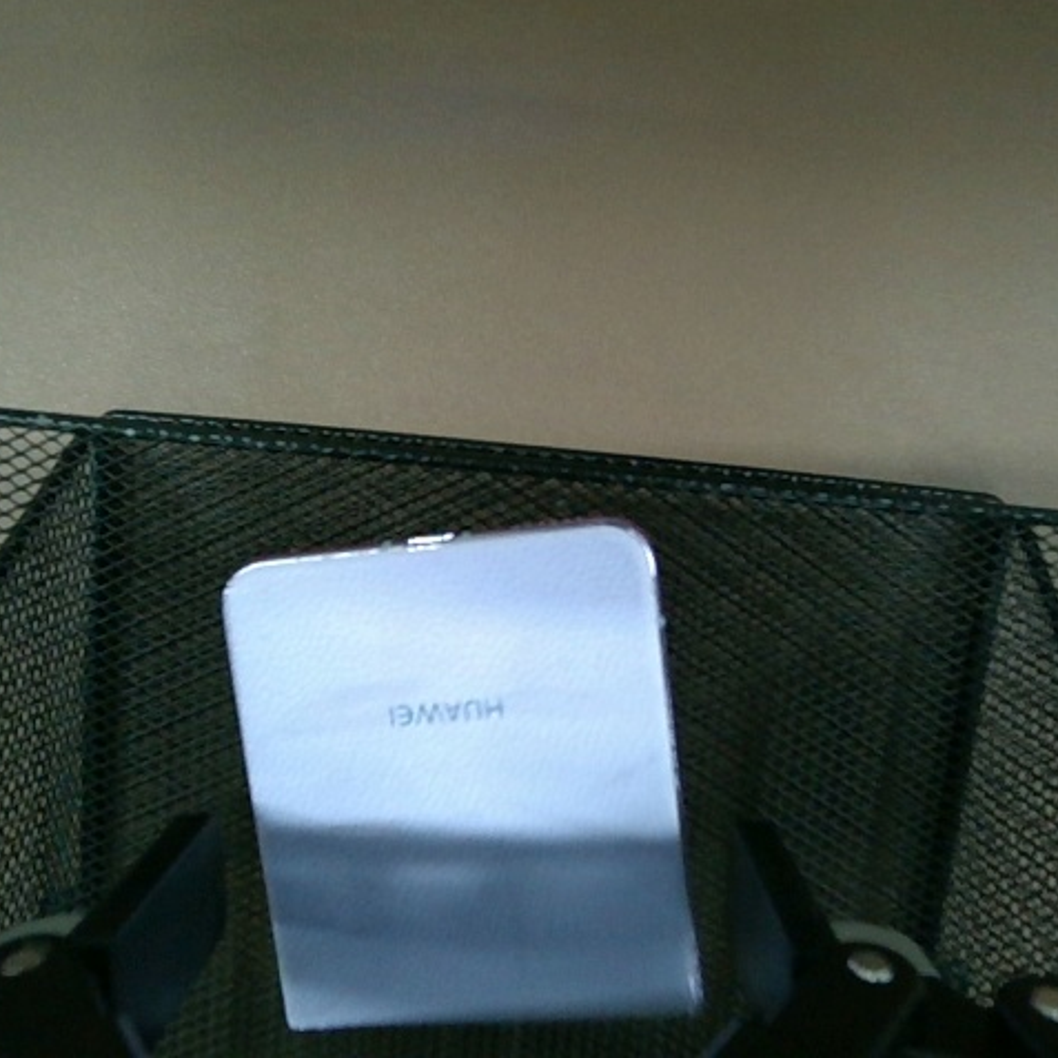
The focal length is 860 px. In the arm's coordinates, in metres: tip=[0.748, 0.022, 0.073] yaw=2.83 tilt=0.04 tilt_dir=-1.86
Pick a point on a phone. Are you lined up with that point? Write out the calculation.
Phone: pixel (458, 770)
Going straight down, the gripper lands at: (483, 841)
Offset right in the image ≈ -0.003 m
Offset up in the image ≈ 0.022 m
Image right, in the arm's axes = (cos(yaw), sin(yaw)) = (cos(2.83), sin(2.83)) = (-0.952, 0.307)
Image up, in the arm's axes = (-sin(yaw), cos(yaw)) = (-0.307, -0.952)
Move = offset right · image right + offset up · image up = -0.003 · (-0.952, 0.307) + 0.022 · (-0.307, -0.952) = (-0.004, -0.022) m
New position = tip + move = (0.748, 0.022) + (-0.004, -0.022) = (0.744, 0.000) m
Length of the move = √((-0.004)² + (-0.022)²) = 0.022 m
Lined up (within 0.02 m)? 0.022 ≥ 0.02, so no
